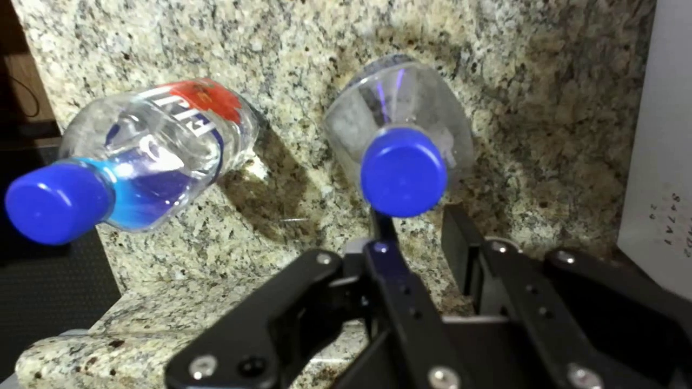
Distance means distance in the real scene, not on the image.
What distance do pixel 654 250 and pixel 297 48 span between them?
11.51 inches

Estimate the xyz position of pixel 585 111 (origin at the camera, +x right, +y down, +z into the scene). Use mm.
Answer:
(175, -62, 293)

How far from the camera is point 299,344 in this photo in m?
0.113

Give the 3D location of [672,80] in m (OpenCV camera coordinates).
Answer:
(0.205, -0.073, 0.251)

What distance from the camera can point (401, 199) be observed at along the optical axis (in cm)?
13.9

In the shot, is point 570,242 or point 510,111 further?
point 570,242

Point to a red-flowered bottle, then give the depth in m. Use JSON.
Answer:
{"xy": [156, 152], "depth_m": 0.194}

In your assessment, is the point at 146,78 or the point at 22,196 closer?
the point at 22,196

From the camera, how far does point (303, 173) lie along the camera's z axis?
0.330 metres

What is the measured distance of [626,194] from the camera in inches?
12.18

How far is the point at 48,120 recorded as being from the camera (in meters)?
1.244

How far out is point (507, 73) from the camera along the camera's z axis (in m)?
0.288

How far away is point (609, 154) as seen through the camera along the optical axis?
30.3cm

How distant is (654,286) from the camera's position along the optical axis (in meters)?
0.111

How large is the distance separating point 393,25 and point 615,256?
262 millimetres

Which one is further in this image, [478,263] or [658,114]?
[658,114]

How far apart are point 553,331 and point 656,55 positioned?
0.897ft

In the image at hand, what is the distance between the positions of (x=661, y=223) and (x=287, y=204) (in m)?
0.274
